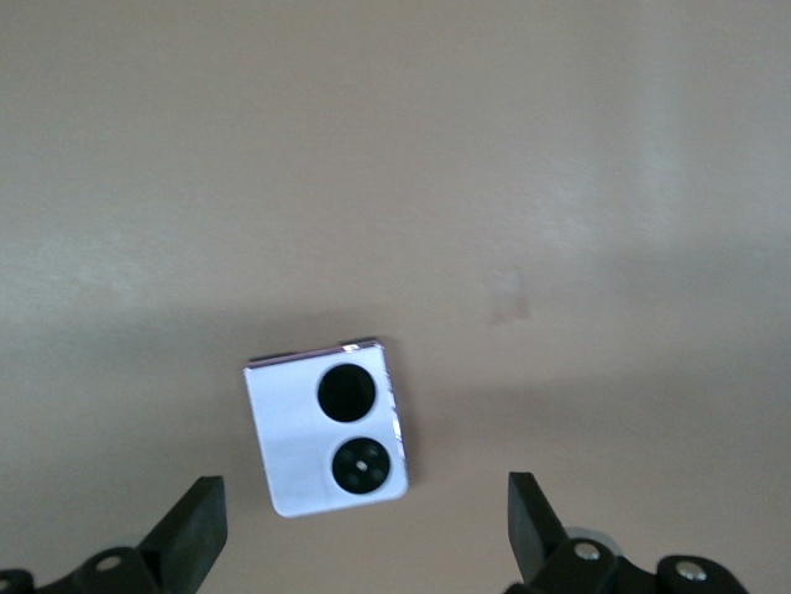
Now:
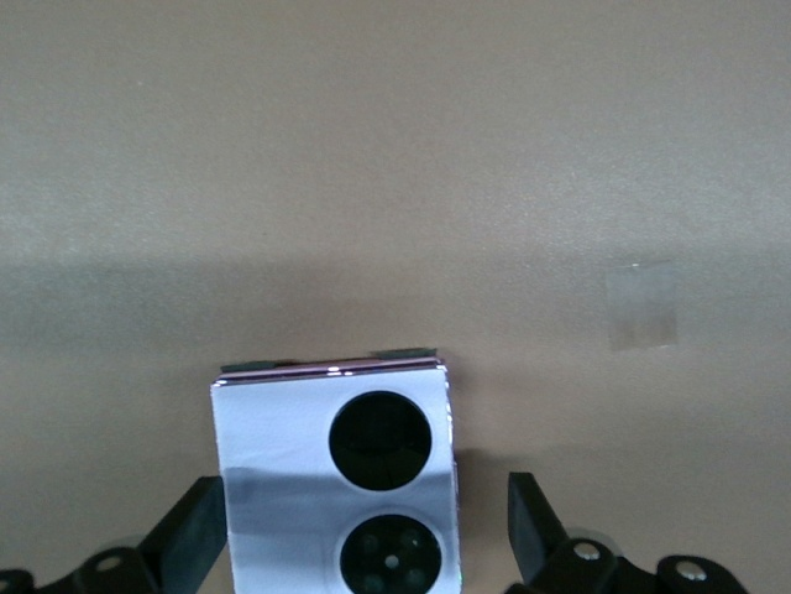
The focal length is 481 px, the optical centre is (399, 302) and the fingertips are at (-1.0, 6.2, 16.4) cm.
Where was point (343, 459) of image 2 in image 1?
[326, 406]
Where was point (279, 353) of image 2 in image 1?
[282, 348]
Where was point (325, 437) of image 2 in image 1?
[314, 394]
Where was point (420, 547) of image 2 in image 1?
[377, 455]
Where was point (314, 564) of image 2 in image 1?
[316, 472]
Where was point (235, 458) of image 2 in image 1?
[263, 411]
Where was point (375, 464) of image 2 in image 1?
[345, 407]
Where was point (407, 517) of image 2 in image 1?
[367, 438]
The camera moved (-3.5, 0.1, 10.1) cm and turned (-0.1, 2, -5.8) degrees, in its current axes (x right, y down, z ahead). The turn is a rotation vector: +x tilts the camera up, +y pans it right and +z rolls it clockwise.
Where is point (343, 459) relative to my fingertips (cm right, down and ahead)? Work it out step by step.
Match in image 1: (326, 406)
Lens distortion: small
Corrected for the turn = (326, 406) rotated by (0.1, -2, 5.8) degrees = (299, 397)
Shift in y = 397 - 459 = -62 px
Pixels from centre = 397 - 302 = 95 px
Depth = (focal length * move down - pixels from centre * move ahead) / shift = (481 * 0.1 - 95 * 10.1) / (-62) = (48.1 - 959.5) / (-62) = -911.4 / (-62) = 14.7 cm
Right of the camera = (x - centre x) * depth / focal length = (343 - 399) * 14.7 / 481 = -1.7 cm
Down from the camera = (y - centre y) * depth / focal length = (459 - 302) * 14.7 / 481 = 4.8 cm
Offset = (right, down, depth) - fingertips = (-1.7, 4.8, 14.7) - (-1.0, 6.2, 16.4) = (-0.7, -1.4, -1.7) cm
Between the fingers? maybe
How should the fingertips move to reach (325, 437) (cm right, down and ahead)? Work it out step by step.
Match in image 1: (314, 394)
Lens distortion: small
Corrected for the turn = (314, 394) rotated by (0.1, -2, 5.8) degrees = (288, 384)
Shift in y = 384 - 437 = -53 px
Pixels from centre = 384 - 302 = 82 px
Depth = (focal length * move down - pixels from centre * move ahead) / shift = (481 * 0.1 - 82 * 10.1) / (-53) = (48.1 - 828.2) / (-53) = -780.1 / (-53) = 14.7 cm
Right of the camera = (x - centre x) * depth / focal length = (325 - 399) * 14.7 / 481 = -2.3 cm
Down from the camera = (y - centre y) * depth / focal length = (437 - 302) * 14.7 / 481 = 4.1 cm
Offset = (right, down, depth) - fingertips = (-2.3, 4.1, 14.7) - (-1.0, 6.2, 16.4) = (-1.3, -2.1, -1.7) cm
Between the fingers? no
